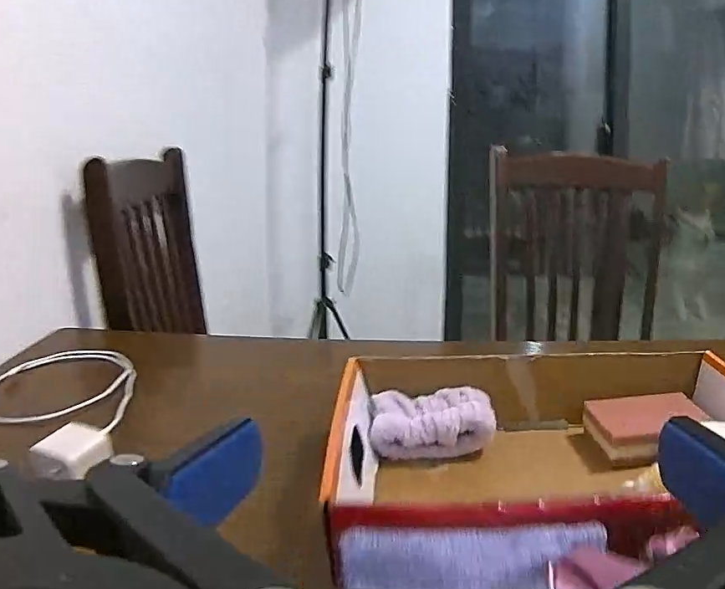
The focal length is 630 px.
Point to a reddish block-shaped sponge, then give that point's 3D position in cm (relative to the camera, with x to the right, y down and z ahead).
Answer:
[635, 418], at (22.3, 10.5, 47.6)

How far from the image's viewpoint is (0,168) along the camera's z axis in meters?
0.690

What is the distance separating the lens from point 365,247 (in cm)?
207.1

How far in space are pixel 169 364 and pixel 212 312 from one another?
2.902 feet

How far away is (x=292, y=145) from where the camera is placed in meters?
2.017

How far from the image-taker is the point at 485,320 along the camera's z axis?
2.255 m

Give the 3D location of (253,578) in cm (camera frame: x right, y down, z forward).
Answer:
(-1.4, 3.4, 6.9)

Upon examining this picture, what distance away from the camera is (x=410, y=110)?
1956mm

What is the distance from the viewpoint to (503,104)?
6.765 feet

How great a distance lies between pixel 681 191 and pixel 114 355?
6.716ft

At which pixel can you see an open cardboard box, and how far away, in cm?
[342,448], 39.8 cm

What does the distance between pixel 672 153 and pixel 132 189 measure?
6.130ft

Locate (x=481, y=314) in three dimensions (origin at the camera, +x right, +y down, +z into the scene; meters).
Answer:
(0.432, 0.072, 2.257)

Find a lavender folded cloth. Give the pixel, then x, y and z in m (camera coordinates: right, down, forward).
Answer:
(465, 555), at (0.049, 0.134, 0.298)

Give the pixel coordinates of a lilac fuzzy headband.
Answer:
(431, 421)

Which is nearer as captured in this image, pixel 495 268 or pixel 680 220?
pixel 495 268

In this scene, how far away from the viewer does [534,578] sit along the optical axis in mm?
284

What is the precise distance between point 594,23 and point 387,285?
46.47 inches

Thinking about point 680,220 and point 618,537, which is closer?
point 618,537

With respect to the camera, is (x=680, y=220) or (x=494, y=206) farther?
(x=680, y=220)

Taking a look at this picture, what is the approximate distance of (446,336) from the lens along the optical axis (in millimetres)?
2183
